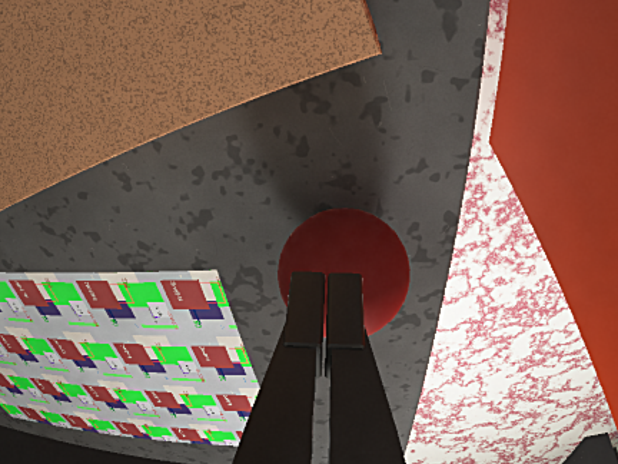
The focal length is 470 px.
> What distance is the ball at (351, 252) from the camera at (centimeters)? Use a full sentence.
The ball at (351, 252) has a depth from the camera of 18 cm.
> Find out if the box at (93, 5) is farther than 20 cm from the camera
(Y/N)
N
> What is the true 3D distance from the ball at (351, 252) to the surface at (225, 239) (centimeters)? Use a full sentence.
The direct distance between the ball at (351, 252) and the surface at (225, 239) works out to 8 cm.
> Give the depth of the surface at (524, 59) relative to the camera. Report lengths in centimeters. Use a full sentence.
From the viewpoint of this photo, the surface at (524, 59) is 69 cm away.
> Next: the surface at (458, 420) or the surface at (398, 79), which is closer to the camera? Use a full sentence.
Between the surface at (458, 420) and the surface at (398, 79), the one that comes first in depth is the surface at (398, 79).
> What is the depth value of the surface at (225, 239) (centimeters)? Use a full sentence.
The range from the camera to the surface at (225, 239) is 23 cm.
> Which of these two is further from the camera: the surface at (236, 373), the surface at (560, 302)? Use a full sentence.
Given the surface at (236, 373) and the surface at (560, 302), the farther one from the lens is the surface at (560, 302).
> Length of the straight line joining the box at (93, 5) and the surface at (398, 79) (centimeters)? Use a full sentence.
From the box at (93, 5) to the surface at (398, 79) it is 12 cm.
